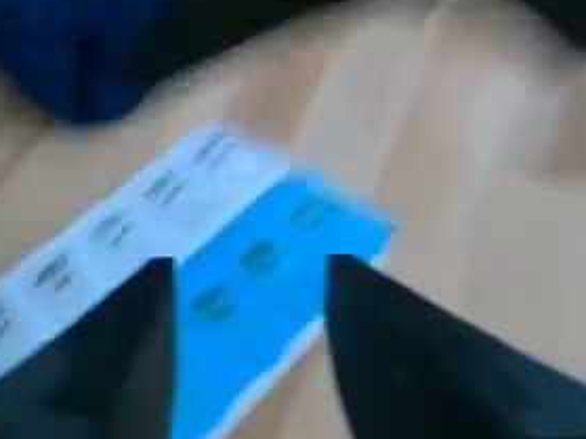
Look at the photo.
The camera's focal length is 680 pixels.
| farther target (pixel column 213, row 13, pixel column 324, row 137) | pixel column 324, row 137 |
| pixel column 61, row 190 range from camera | 12.0 inches |
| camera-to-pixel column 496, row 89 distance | 14.3 inches |
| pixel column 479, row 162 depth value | 12.8 inches |
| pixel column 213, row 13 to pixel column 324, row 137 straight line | 7.1 inches |
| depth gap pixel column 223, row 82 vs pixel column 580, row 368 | 4.0 inches |
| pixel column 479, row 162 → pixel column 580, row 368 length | 4.1 inches |
